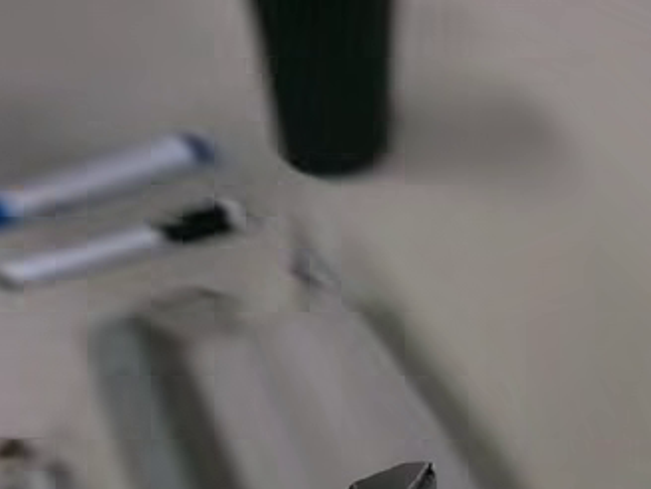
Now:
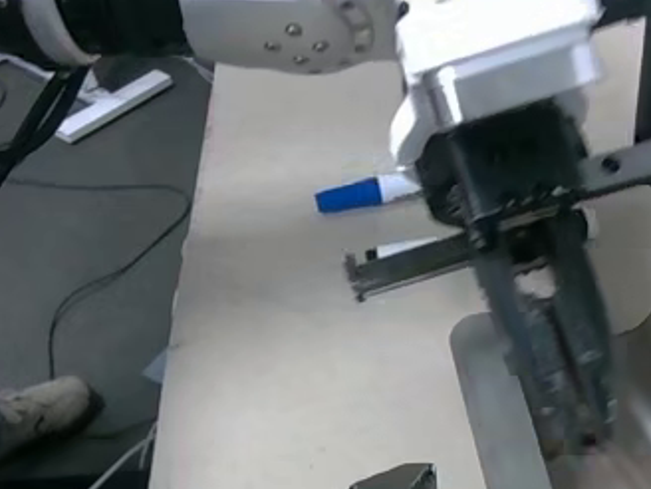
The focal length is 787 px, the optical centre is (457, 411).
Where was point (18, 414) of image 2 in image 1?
out of view
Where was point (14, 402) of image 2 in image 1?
out of view
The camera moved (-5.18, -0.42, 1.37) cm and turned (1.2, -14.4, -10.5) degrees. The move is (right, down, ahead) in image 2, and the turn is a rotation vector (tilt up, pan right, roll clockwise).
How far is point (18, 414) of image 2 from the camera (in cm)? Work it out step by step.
In image 1: out of view, so can't triangulate
Estimated depth ≈ 101.9 cm
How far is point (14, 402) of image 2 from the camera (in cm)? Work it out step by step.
In image 1: out of view, so can't triangulate
Estimated depth ≈ 103.0 cm
